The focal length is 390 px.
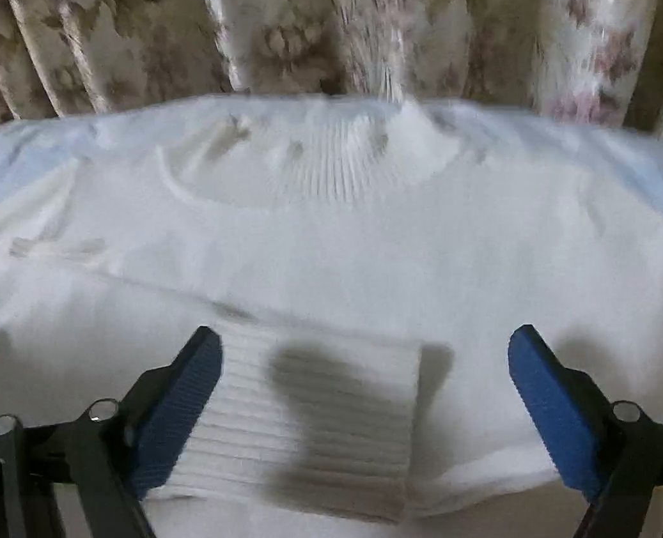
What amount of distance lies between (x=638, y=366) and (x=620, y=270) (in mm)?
49

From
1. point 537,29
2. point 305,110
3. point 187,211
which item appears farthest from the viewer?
point 537,29

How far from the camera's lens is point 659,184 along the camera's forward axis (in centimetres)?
17.9

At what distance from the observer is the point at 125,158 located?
0.24m

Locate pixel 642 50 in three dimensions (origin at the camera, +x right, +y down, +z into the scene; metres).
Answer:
(0.302, -0.205, 0.249)

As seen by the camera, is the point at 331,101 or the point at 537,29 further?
the point at 537,29

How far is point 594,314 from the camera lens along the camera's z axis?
140mm

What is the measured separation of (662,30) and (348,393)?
485 mm

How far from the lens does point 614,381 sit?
0.12m

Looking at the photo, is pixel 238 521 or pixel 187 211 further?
pixel 187 211

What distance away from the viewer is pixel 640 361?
123mm

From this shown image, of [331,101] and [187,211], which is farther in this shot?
[331,101]

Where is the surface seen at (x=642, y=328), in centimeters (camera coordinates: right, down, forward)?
(13.3, 3.0, 13.1)

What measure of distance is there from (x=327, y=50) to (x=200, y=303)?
1.413 ft

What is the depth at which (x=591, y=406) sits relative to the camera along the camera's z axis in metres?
0.07

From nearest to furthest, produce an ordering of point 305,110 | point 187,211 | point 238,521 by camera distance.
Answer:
point 238,521, point 187,211, point 305,110

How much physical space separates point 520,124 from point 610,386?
18.1 centimetres

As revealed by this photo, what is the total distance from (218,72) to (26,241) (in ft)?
1.48

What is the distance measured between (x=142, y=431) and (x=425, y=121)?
0.705 feet

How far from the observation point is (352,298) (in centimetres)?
16.2

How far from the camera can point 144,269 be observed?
18.3 cm

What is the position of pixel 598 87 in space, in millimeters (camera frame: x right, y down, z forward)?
(268, -176, 299)

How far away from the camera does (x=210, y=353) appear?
10.9cm
